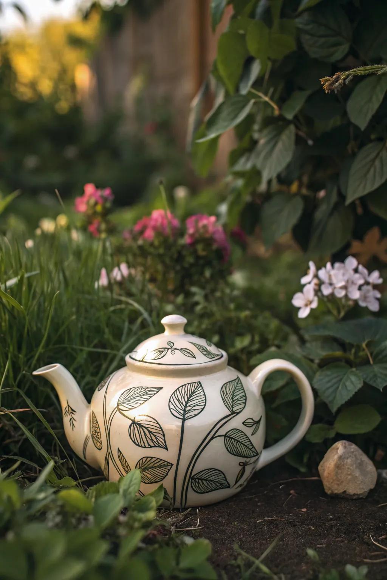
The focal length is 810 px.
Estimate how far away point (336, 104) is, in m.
0.854
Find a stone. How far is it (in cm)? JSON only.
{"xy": [347, 471], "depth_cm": 72.6}
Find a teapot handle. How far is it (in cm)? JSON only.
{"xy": [304, 409], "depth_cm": 74.2}
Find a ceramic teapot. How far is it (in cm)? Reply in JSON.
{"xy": [177, 416], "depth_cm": 67.7}
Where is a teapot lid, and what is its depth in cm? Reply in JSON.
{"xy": [175, 347], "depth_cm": 70.6}
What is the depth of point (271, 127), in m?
0.887
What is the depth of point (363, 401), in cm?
79.3
